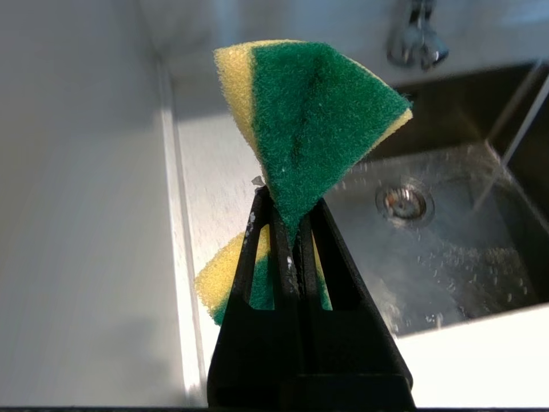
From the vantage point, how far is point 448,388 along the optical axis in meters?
0.403

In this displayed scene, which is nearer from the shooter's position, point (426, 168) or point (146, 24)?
point (146, 24)

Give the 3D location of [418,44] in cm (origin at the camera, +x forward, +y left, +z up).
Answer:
(57.7, -21.8, 24.5)

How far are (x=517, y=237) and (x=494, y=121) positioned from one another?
0.758ft

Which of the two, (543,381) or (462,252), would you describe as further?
(462,252)

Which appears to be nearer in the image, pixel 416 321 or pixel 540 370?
pixel 540 370

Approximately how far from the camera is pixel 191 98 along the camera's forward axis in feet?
2.045

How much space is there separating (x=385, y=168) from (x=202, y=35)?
0.456 metres

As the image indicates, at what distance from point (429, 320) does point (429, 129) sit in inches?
14.44

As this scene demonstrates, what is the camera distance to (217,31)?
0.579m

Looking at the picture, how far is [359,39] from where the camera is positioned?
64.9cm

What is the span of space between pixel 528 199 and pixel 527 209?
21 mm

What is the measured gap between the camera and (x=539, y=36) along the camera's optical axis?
2.438 feet

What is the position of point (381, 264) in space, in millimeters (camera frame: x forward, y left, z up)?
(693, -196, -108)

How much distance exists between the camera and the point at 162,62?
0.599 meters

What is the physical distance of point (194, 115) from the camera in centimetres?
60.7

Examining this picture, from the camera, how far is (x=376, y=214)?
748 millimetres
